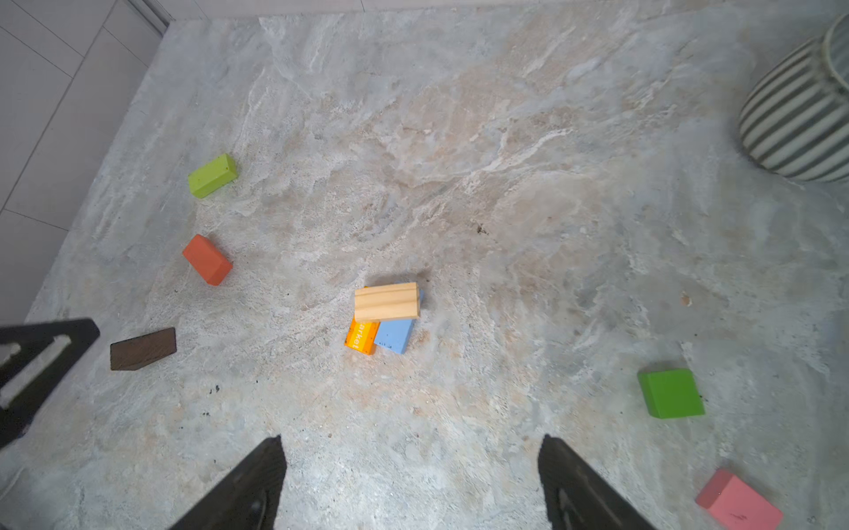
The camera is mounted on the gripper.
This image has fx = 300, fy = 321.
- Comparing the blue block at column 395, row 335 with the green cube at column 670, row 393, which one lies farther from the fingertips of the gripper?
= green cube
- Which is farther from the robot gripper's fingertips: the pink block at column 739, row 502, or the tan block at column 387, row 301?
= pink block
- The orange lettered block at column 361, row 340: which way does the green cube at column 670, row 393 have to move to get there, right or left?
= left
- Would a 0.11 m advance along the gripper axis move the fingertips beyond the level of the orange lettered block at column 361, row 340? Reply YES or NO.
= NO
